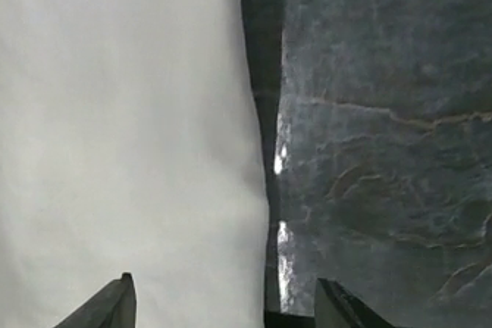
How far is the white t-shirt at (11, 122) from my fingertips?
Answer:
104 mm
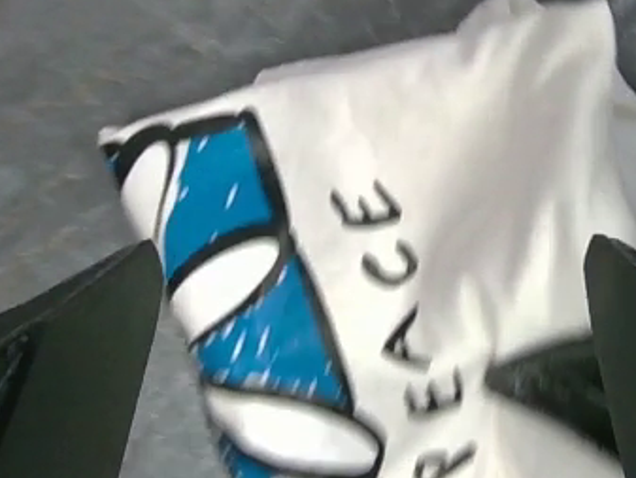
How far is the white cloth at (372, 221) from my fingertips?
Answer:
161 mm
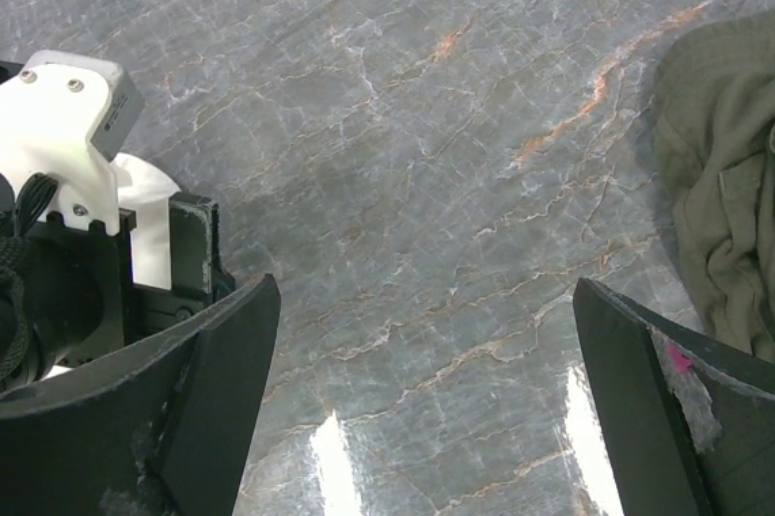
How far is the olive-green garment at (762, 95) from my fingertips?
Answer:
229 mm
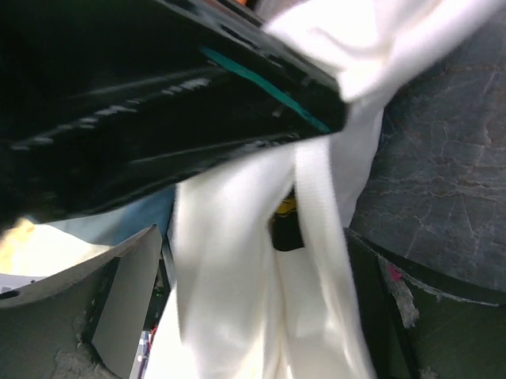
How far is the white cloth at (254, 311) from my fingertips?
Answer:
44 mm
